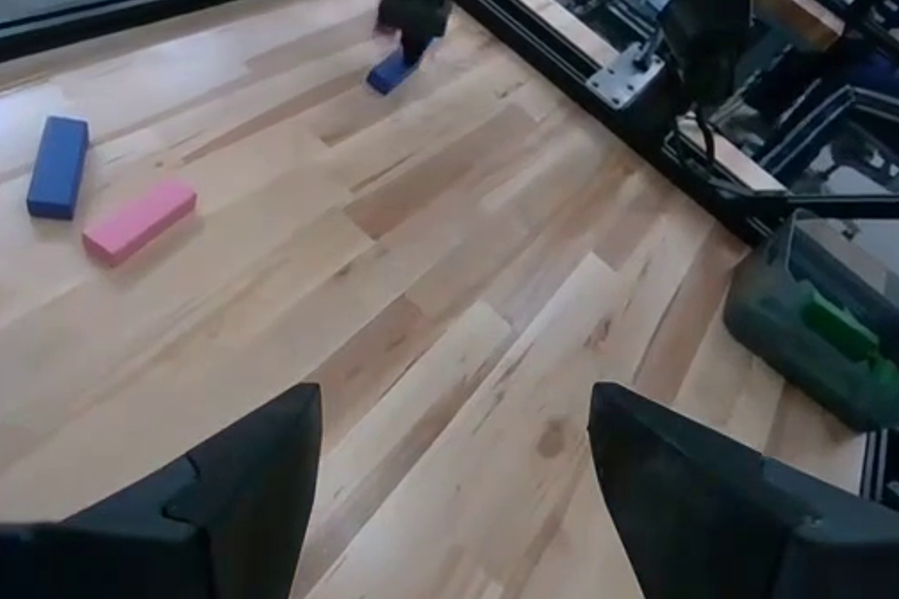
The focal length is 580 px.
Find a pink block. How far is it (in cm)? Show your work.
Location: (116, 236)
Edge pixels: (89, 254), (193, 192)
Apparent size = √((193 − 89)² + (254 − 192)²) = 121 px
True size ≈ 7.8 cm
Depth = focal length × true size / apparent size = 580 × 7.8 / 121 = 37.4 cm
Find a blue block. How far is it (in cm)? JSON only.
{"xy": [57, 172], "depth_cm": 36.4}
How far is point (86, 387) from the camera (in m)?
0.318
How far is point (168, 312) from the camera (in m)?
0.358
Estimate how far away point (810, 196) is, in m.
0.604
